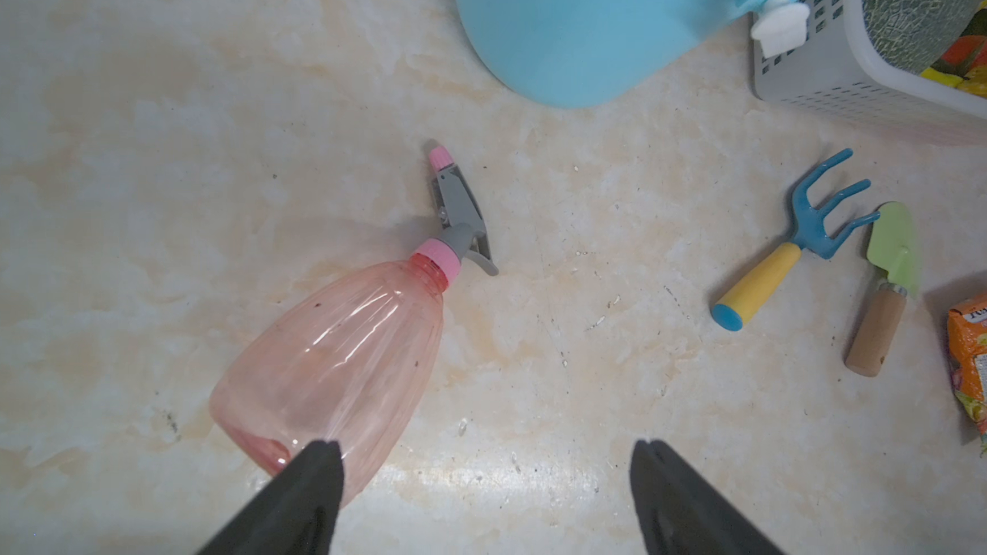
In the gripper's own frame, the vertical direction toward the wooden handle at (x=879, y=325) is down.
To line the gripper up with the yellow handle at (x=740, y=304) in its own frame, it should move 214 millimetres right and 98 millimetres down.
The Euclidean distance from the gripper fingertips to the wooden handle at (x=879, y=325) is 448 millimetres.
